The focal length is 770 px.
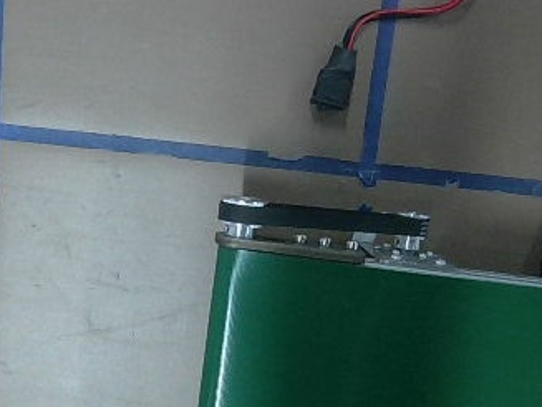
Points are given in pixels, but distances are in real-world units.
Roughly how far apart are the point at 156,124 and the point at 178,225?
65 mm

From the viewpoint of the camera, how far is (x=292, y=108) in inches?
19.10

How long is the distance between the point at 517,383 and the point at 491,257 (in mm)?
93

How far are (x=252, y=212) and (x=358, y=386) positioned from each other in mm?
114

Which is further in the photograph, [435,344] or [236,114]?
[236,114]

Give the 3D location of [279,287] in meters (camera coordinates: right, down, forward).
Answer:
(0.004, 0.046, 0.423)

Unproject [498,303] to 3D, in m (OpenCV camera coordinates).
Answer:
(0.123, 0.055, 0.432)

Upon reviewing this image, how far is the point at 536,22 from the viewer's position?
0.488 metres

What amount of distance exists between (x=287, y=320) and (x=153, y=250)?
4.43 inches

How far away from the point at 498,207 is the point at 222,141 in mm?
177

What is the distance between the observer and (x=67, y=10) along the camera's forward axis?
470mm

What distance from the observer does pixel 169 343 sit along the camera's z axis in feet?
1.633

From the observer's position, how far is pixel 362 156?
49.1 centimetres

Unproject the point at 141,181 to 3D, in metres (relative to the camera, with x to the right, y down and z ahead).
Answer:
(-0.082, -0.014, 0.485)

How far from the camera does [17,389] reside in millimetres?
495

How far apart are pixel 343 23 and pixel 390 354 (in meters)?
0.200

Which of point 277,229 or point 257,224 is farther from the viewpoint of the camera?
point 277,229

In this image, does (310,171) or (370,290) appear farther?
(310,171)

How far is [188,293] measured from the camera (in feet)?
1.624

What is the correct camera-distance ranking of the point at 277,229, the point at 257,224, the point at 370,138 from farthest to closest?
the point at 370,138, the point at 277,229, the point at 257,224

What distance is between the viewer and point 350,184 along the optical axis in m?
0.493

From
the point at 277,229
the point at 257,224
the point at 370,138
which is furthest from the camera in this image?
the point at 370,138

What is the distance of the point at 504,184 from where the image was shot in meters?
0.499
